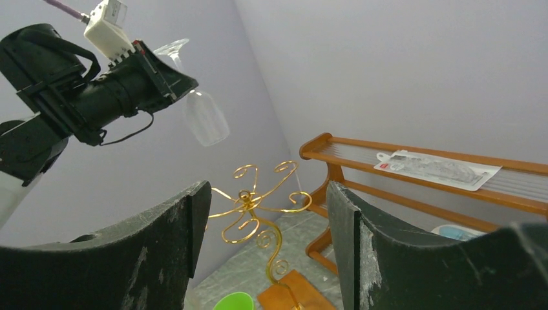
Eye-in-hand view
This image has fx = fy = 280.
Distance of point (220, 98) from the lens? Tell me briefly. The z-distance from the camera to point (220, 98) is 872 mm.
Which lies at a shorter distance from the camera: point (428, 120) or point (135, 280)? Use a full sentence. For point (428, 120) versus point (135, 280), closer to the camera is point (135, 280).
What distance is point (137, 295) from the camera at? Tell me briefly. Point (137, 295) appears at a camera distance of 76 mm.
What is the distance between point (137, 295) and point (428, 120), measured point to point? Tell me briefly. The distance from point (137, 295) to point (428, 120) is 655 mm.
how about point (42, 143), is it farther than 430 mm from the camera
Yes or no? no
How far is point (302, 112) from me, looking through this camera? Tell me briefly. The scene depth at point (302, 112) is 905 mm.
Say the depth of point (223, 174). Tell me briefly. From the lens, point (223, 174) is about 895 mm away.
